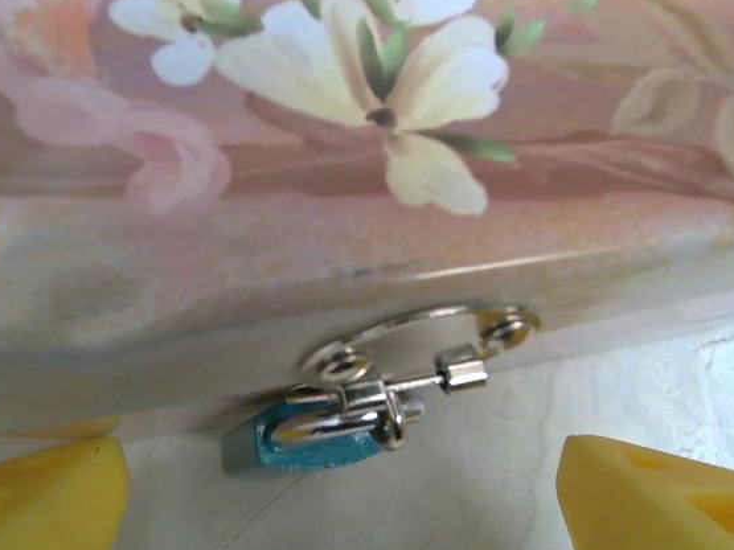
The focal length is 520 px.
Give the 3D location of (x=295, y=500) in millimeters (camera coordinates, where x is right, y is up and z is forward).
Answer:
(-15, -48, 109)

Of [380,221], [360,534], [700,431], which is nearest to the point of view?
[380,221]

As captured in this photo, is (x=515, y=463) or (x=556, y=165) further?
(x=515, y=463)

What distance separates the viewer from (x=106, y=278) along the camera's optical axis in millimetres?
53

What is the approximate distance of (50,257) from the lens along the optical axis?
0.174ft

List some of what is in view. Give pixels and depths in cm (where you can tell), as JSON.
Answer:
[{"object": "silver hasp", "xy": [425, 333]}, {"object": "small blue padlock", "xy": [316, 435], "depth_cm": 9.3}, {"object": "pink pictured tin", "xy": [320, 214], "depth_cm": 5.8}]

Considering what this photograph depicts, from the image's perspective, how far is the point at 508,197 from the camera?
2.46 inches

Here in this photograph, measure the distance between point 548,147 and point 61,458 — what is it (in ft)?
0.276

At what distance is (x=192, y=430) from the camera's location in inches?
4.27

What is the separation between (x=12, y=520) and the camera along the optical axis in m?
0.062

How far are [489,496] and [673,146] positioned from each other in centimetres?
8.3

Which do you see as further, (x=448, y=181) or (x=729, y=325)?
(x=729, y=325)

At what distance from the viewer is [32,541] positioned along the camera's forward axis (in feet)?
0.214

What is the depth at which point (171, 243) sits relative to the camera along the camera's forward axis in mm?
55

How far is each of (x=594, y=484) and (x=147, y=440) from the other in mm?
86

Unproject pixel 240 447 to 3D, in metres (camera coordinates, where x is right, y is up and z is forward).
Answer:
(-0.027, -0.037, 0.111)

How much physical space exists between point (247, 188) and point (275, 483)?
7.5 cm

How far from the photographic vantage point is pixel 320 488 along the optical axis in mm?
111
